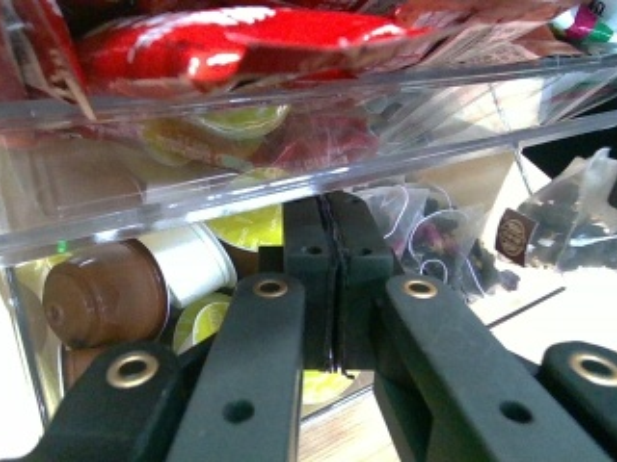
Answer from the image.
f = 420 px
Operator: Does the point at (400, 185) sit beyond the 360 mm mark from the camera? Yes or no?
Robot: No.
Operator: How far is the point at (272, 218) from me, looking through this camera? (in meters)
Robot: 0.196 m.
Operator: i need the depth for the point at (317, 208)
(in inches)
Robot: 4.2 in.
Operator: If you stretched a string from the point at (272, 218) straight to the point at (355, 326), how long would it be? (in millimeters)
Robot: 116 mm.
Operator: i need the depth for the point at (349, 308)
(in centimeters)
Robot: 8.5 cm.
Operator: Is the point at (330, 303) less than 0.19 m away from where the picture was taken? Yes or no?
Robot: Yes.
